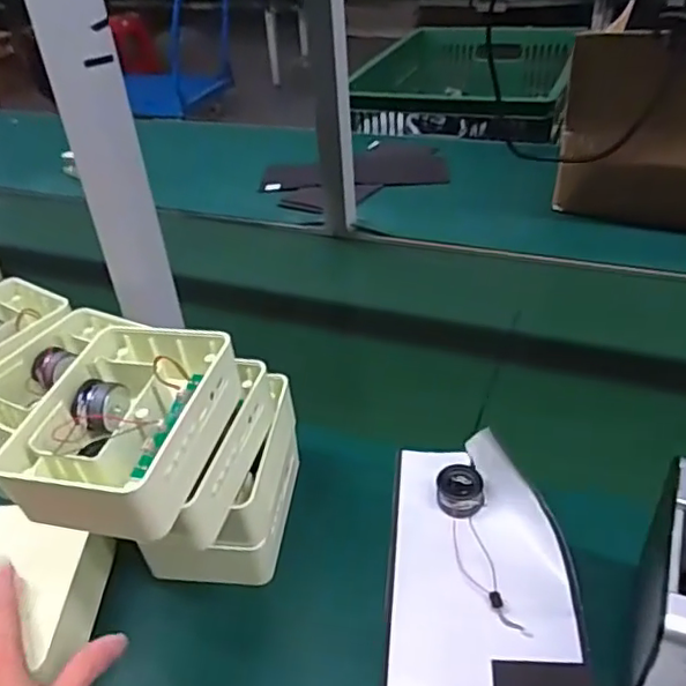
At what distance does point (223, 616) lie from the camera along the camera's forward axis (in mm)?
500

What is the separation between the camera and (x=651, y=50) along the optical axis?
0.85 m

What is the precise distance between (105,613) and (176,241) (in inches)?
25.94

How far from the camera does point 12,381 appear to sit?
530mm

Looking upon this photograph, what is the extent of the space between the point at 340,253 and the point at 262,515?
0.63 metres

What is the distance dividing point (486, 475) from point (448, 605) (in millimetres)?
117

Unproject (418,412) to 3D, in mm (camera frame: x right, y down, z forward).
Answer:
(86, 79, 743)

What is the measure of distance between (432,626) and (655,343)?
23.50 inches

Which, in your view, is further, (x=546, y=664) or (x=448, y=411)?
(x=448, y=411)

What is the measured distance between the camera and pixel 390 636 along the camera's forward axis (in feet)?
1.52

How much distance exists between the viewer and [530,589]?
481 millimetres

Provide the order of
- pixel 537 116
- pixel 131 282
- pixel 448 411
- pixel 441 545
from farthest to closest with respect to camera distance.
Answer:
pixel 537 116 > pixel 448 411 > pixel 131 282 > pixel 441 545

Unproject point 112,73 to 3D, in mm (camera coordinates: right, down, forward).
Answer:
(-177, -207, 507)

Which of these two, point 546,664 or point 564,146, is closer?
point 546,664

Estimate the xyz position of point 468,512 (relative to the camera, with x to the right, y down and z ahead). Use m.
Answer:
(0.102, 0.138, 0.537)

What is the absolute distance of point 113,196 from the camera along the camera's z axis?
553 mm

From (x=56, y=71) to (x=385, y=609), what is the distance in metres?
0.47

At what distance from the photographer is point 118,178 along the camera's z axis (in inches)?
21.58

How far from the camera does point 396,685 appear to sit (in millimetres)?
439

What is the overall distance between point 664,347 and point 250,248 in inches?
24.64

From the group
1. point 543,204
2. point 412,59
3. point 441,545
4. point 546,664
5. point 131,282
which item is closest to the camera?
point 546,664

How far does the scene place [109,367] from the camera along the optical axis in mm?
465

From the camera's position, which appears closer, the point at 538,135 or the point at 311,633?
the point at 311,633
